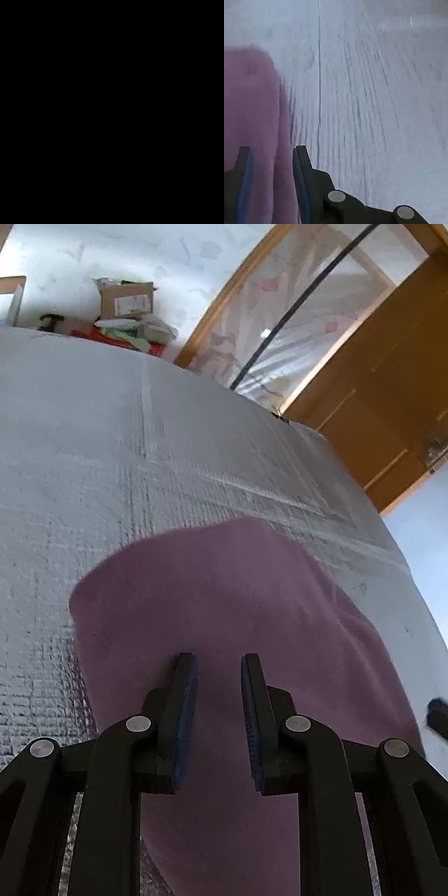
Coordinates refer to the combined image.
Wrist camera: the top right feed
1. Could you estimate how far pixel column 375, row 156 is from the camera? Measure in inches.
roughly 7.1 inches
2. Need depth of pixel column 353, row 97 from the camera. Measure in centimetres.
roughly 22.2 centimetres
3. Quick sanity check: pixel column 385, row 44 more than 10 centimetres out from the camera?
yes
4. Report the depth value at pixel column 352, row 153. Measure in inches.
roughly 7.2 inches
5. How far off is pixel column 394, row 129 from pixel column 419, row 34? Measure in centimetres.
roughly 16.0 centimetres
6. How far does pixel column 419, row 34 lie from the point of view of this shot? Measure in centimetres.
roughly 28.3 centimetres
